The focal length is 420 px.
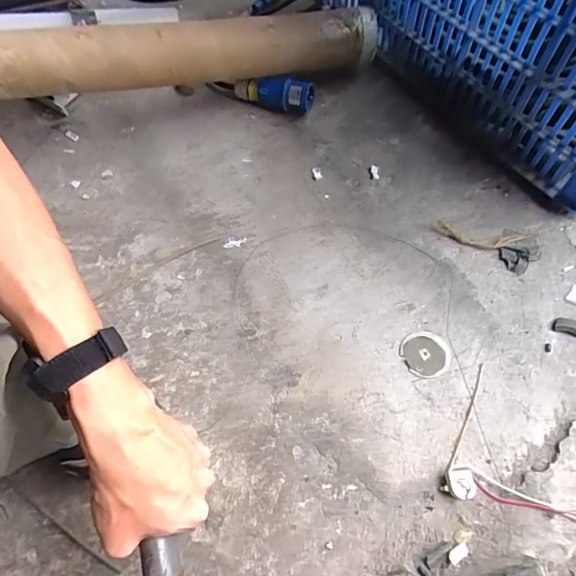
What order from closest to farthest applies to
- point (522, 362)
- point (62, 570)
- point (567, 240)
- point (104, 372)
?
point (104, 372), point (62, 570), point (522, 362), point (567, 240)

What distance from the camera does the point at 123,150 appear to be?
681mm

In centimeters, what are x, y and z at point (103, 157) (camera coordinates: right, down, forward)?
(-29.5, -20.8, 67.3)

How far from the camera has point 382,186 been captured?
624 mm

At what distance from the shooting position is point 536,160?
58.9 centimetres

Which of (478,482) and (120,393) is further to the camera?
(478,482)

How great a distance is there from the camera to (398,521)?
0.423 metres

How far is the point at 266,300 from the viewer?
54.2 centimetres

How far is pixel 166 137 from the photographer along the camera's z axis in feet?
2.235

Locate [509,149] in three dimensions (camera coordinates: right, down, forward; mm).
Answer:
(338, -212, 644)

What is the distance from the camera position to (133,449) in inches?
11.44

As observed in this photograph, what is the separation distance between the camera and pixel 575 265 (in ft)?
1.818

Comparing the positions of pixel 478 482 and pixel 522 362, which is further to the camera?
pixel 522 362

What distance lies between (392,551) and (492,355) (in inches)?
9.51

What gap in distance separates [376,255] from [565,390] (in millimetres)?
268

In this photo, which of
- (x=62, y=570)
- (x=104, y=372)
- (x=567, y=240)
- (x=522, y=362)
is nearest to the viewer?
(x=104, y=372)

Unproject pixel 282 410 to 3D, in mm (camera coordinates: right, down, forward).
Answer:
(-7, 138, 477)

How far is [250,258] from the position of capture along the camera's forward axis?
1.888ft

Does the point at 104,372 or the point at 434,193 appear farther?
the point at 434,193

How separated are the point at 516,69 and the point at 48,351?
61.6 centimetres

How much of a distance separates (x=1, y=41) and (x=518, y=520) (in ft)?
2.579

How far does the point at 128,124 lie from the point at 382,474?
66.2 centimetres

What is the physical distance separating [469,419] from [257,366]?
247 mm
